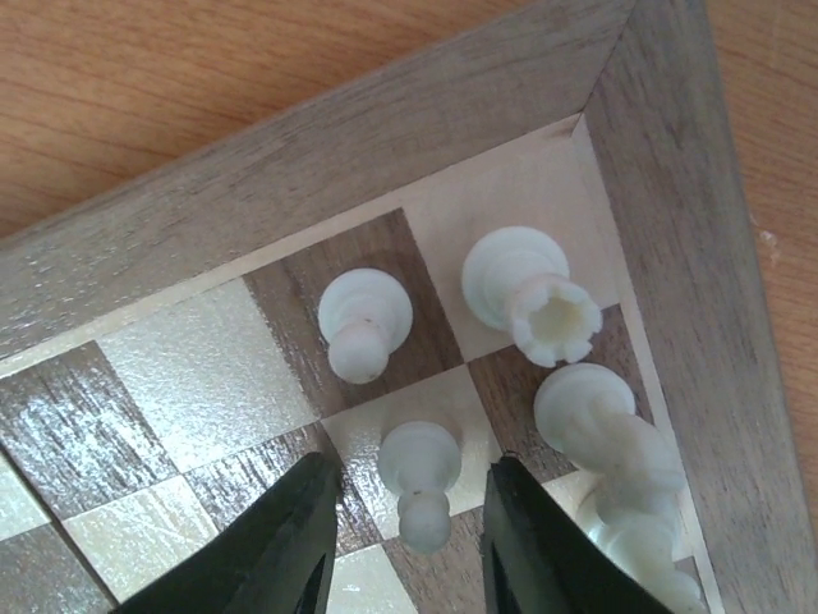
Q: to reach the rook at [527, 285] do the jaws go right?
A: yes
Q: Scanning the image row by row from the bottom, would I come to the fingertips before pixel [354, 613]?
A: no
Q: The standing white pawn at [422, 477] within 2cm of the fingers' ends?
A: yes
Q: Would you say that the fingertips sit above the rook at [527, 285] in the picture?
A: no
